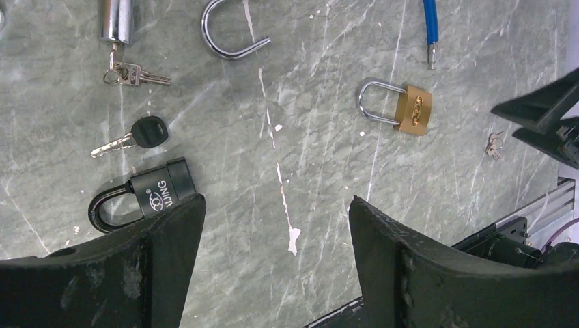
From the camera's point of view, which is nearer: the point at (391, 207) or the point at (44, 39)?
Answer:
The point at (44, 39)
Camera-to-point at (189, 140) range, in millimetres?
Answer:
279 mm
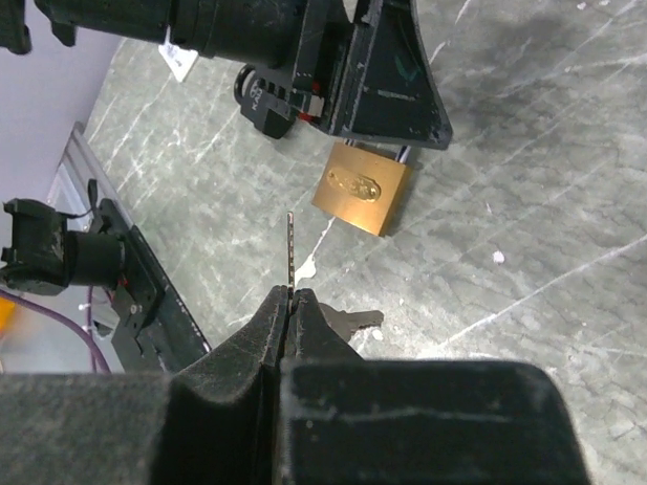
From the camera's point of view, which is nearer: the point at (147, 164) or the point at (556, 36)?
Answer:
The point at (556, 36)
Camera-to-point at (131, 87) range, in millimetres?
Answer:
600 mm
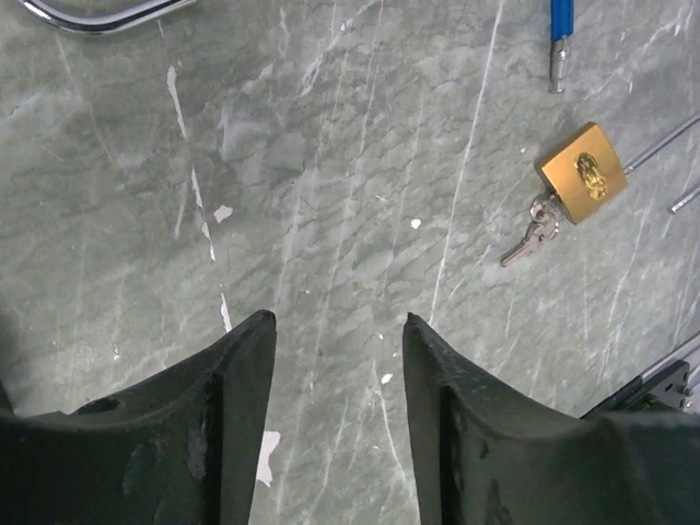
Camera-to-point at (177, 98) range, in millimetres?
Answer:
194 mm
